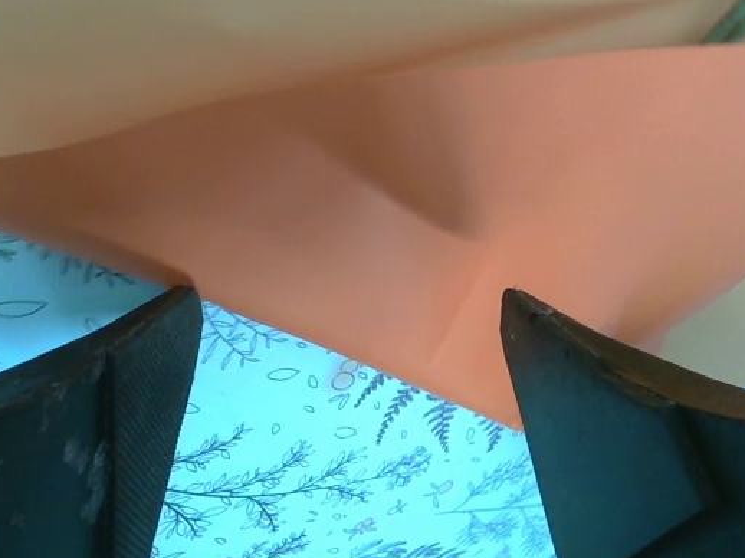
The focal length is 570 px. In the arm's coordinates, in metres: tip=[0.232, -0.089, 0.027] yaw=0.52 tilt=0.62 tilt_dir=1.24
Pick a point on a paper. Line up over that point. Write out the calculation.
Paper: at (463, 140)
Going straight down, the gripper lands at: (315, 263)
Gap right in the picture: about 0.049 m
Gap up in the picture: about 0.031 m
Picture right, in the arm's axes = (cos(yaw), sin(yaw)) = (cos(0.52), sin(0.52)) = (0.868, 0.497)
Picture up, in the arm's axes = (-sin(yaw), cos(yaw)) = (-0.497, 0.868)
Move = gap right * picture right + gap up * picture up = 0.049 * (0.868, 0.497) + 0.031 * (-0.497, 0.868) = (0.027, 0.051) m
Goal = tip + move = (0.232, -0.089) + (0.027, 0.051) = (0.259, -0.038) m
Length of the move = sqrt(0.027^2 + 0.051^2) = 0.058 m
Lined up to begin with (within 0.02 m)? 0.058 >= 0.02, so no
